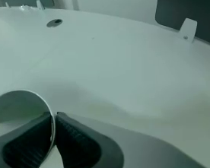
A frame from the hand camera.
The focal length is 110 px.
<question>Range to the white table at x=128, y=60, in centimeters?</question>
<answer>I'd say 27.7 cm.</answer>
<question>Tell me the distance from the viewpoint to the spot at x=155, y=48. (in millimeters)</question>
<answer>It's roughly 298 mm from the lens.</answer>
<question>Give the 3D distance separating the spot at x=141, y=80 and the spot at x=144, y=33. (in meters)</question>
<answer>Looks like 0.165 m.</answer>
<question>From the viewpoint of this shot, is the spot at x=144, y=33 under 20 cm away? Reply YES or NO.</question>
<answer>NO</answer>
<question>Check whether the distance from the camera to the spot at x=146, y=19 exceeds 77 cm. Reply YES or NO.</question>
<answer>NO</answer>
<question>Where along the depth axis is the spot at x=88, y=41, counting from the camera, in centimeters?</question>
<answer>31.4 cm from the camera.</answer>
